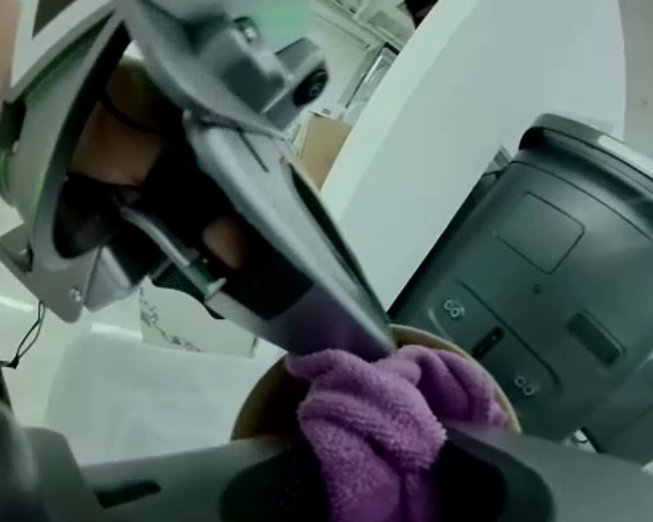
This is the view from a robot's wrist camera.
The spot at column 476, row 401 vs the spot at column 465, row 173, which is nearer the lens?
the spot at column 476, row 401
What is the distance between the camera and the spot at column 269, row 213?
about 5.4 cm
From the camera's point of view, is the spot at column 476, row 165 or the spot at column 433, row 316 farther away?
the spot at column 433, row 316
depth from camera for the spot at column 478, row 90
about 34.7 cm
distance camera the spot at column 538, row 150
about 38.2 cm
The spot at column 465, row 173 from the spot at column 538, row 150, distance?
about 19.0 cm
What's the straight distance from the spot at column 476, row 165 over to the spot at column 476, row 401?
about 50.7 cm
